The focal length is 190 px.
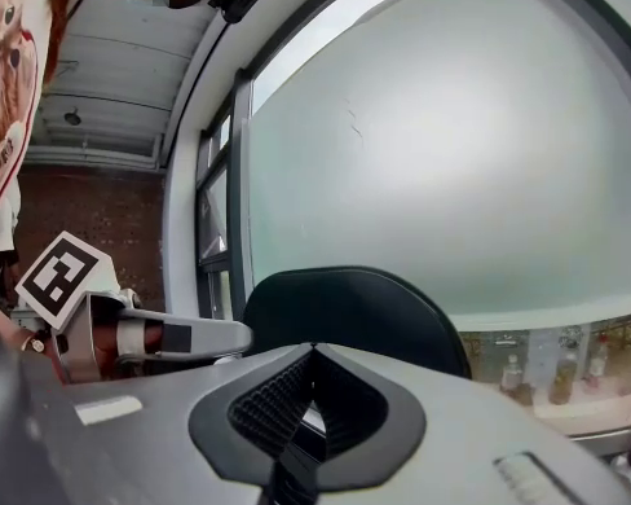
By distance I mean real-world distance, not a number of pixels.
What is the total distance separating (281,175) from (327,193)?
1.029ft

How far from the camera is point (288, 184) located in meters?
0.82

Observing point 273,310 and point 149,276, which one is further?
point 149,276

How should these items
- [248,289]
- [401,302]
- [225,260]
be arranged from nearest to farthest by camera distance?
[401,302]
[248,289]
[225,260]

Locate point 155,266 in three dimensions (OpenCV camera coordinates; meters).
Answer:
(-2.089, 0.182, 2.155)

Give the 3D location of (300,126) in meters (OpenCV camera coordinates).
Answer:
(-0.066, -0.547, 0.761)

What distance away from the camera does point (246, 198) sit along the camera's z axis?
1.08 m

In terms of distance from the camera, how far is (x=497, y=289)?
33.8 centimetres

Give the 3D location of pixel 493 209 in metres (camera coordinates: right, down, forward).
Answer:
(0.391, -0.095, 0.336)

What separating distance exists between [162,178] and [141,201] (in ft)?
1.47

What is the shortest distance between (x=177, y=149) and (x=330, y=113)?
1.74m

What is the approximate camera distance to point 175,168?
1.54 metres

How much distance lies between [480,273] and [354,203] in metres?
0.40

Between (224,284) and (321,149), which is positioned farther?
(224,284)

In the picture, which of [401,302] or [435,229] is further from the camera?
[435,229]

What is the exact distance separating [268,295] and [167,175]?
2743mm

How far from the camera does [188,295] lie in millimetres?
1555

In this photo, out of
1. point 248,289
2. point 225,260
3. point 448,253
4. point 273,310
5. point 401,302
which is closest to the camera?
point 401,302

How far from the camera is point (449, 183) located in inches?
15.78

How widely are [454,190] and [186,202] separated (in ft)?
6.53

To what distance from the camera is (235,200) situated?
3.430ft

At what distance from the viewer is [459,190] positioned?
1.265 feet

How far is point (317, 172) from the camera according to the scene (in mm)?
702
